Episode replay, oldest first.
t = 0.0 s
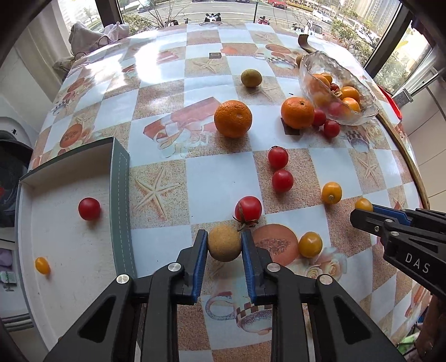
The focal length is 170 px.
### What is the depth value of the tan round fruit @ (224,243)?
4.4 in.

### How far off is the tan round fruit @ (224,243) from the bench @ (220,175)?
2.8 in.

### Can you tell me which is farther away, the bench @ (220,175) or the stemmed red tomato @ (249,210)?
The bench.

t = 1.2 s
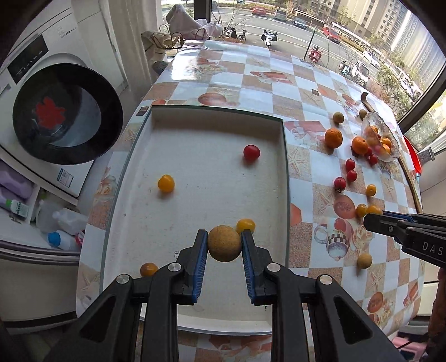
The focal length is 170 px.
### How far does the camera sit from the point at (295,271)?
7.8 in.

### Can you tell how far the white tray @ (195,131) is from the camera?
10.3 in.

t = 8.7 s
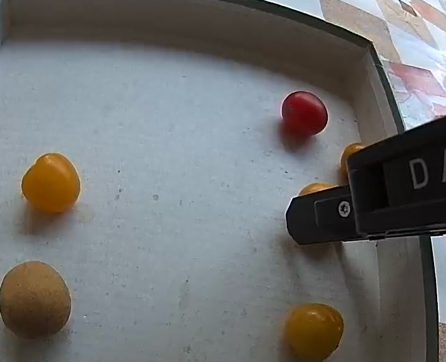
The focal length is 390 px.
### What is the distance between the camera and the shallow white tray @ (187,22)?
8.3 in.

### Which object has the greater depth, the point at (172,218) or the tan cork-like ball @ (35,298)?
The point at (172,218).

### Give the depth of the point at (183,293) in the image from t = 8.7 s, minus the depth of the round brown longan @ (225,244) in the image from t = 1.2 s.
1.2 in.

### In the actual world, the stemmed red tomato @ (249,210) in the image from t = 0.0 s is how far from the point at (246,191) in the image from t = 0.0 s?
1.1 in.

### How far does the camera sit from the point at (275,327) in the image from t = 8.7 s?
5.6 in.

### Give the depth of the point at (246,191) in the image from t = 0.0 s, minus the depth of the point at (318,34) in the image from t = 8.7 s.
-2.3 in.

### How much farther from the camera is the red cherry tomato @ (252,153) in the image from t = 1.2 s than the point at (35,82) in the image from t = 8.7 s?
2.3 in.

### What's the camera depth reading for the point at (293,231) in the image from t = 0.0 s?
5.9 in.

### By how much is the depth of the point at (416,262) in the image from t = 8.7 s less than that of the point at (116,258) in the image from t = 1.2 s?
1.2 in.

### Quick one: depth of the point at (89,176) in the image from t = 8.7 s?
6.1 in.

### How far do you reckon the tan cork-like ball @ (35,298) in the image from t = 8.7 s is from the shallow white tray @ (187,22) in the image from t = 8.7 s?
6.7 in.

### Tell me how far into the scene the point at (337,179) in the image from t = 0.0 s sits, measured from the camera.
6.5 in.

